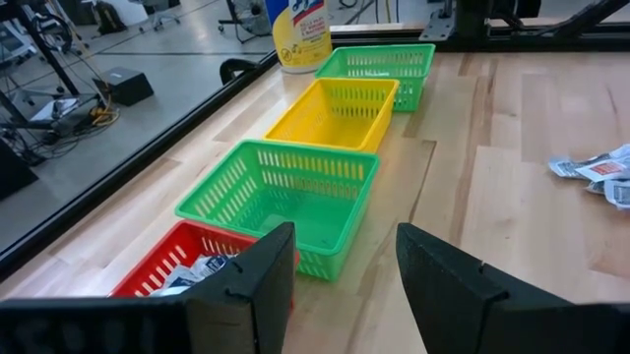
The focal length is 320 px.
0.05 meters forward along the gripper axis — would that still leave it short of the red bin seen at (x=192, y=268)? Reply YES or NO.
Answer:
YES
Report the red bin seen at (x=192, y=268)'s offset above or below the gripper's aim line in the tool frame. Report lengths in m. Use a full sentence.
Answer:
Viewed through the wrist-mounted camera, the red bin seen at (x=192, y=268) is displaced vertically from the gripper's boresight by 0.081 meters down.
Where does the red bin seen at (x=192, y=268) sit laterally compared with the fingertips? Report lengths in m. Use a full sentence.
Answer:
The left-right offset of the red bin seen at (x=192, y=268) with respect to the end effector is 0.100 meters left.
